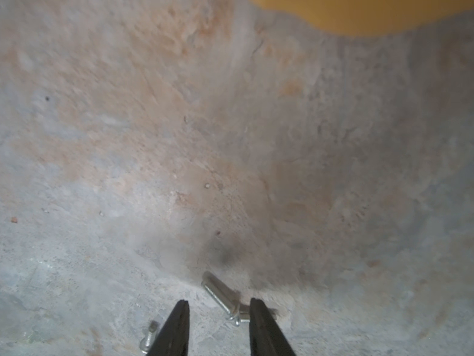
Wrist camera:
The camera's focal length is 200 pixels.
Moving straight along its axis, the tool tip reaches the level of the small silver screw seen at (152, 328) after 1.3 centimetres.
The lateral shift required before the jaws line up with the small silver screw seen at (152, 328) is 4.1 centimetres left.
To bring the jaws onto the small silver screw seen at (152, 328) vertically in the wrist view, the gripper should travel 3.6 centimetres down.
